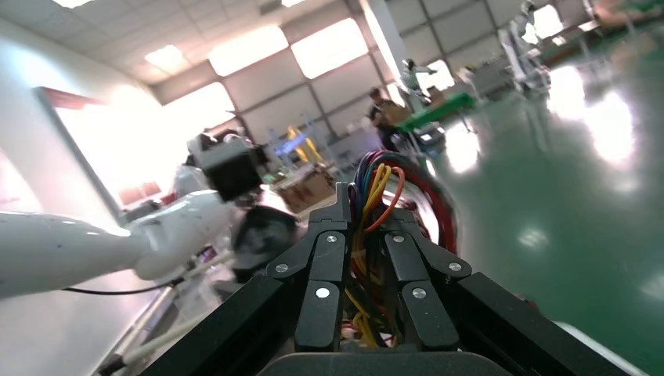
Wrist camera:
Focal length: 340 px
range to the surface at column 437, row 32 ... 567 cm.
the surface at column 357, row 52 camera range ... 576 cm.
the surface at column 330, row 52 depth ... 576 cm.
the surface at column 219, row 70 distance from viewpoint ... 571 cm.
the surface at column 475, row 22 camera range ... 567 cm.
